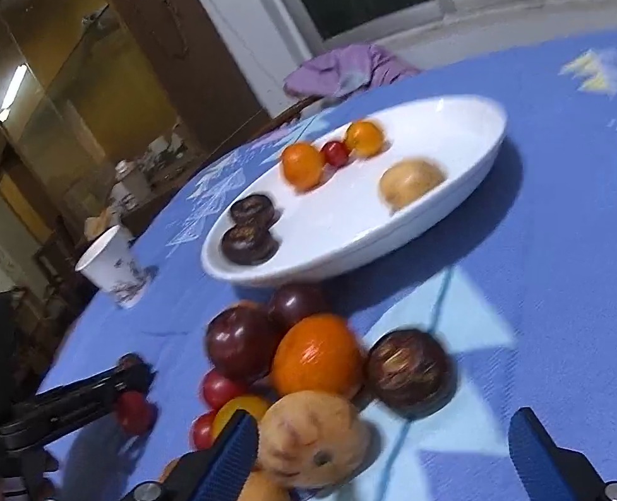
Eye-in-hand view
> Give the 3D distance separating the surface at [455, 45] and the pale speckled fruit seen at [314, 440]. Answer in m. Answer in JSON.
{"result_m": 1.372}
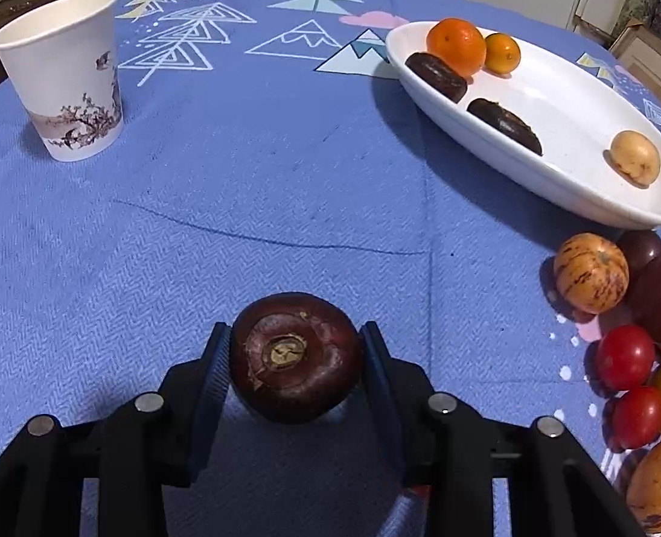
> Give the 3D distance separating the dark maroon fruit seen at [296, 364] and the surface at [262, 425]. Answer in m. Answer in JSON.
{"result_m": 0.028}
